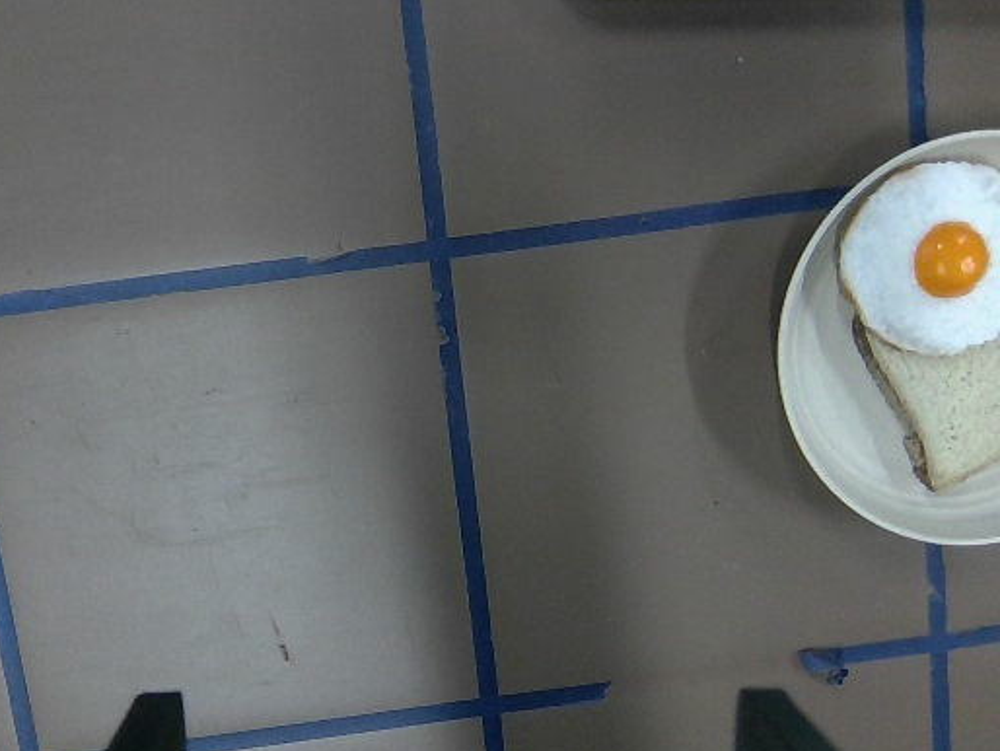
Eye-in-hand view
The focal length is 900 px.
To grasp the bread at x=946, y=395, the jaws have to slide right.
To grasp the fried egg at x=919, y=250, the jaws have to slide right.
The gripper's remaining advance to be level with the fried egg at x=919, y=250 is 27.2 centimetres.
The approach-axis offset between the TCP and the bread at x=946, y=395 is 28.5 centimetres.
